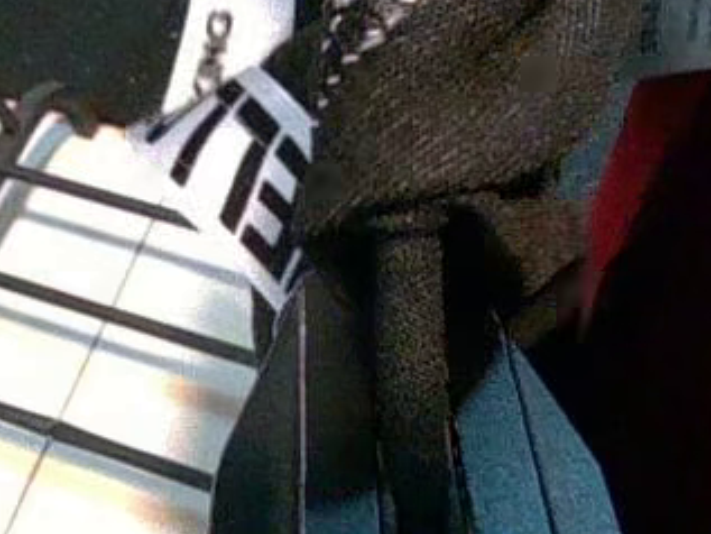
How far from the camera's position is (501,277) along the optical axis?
86 mm

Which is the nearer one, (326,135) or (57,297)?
(326,135)

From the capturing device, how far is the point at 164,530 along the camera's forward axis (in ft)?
2.576

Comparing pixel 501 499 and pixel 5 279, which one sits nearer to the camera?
pixel 501 499

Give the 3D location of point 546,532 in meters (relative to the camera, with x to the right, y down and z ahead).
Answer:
(0.014, 0.019, 0.070)

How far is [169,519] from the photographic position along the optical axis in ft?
2.591

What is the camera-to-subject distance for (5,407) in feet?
2.641

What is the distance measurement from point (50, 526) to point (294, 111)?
74.0cm

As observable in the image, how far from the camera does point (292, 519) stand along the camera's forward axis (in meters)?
0.070

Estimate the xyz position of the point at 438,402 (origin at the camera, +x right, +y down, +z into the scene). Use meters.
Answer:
(0.006, 0.011, 0.074)

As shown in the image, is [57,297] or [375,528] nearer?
[375,528]

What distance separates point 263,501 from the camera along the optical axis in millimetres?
72

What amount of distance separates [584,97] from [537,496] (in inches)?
1.55

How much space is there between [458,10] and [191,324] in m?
0.796

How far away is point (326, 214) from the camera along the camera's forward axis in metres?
0.080

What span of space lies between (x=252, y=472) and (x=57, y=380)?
814 mm

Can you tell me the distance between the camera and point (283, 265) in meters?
0.120

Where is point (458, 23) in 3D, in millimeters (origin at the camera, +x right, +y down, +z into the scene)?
(10, -23, 85)

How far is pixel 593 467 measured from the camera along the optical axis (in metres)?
0.075
